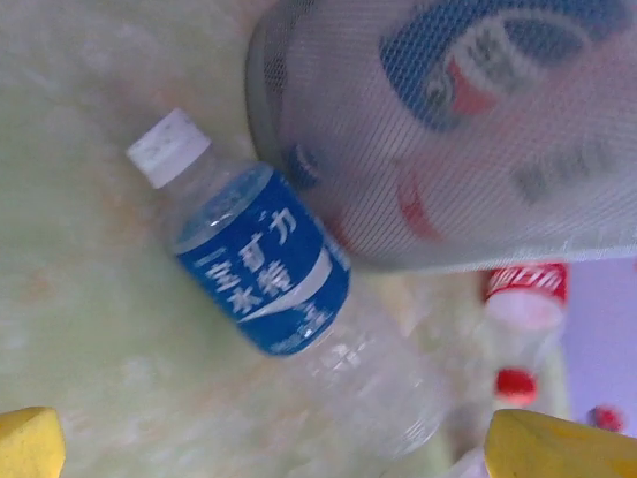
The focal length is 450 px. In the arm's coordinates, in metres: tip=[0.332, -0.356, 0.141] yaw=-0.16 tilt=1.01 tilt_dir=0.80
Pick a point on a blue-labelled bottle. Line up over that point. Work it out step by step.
Blue-labelled bottle: pixel (241, 233)
Going straight down, the gripper lands at: (72, 389)
Error right in the picture ≈ 0.041 m
Error up in the picture ≈ 0.062 m
Picture right, in the arm's axes = (cos(yaw), sin(yaw)) = (cos(-0.16), sin(-0.16)) = (0.987, -0.159)
Picture up, in the arm's axes = (-sin(yaw), cos(yaw)) = (0.159, 0.987)
Move = error right · picture right + error up · picture up = 0.041 · (0.987, -0.159) + 0.062 · (0.159, 0.987) = (0.050, 0.055) m
Target = tip + move = (0.332, -0.356) + (0.050, 0.055) = (0.382, -0.301) m
Length of the move = √(0.050² + 0.055²) = 0.074 m
Already lined up (within 0.02 m)? 0.074 ≥ 0.02, so no
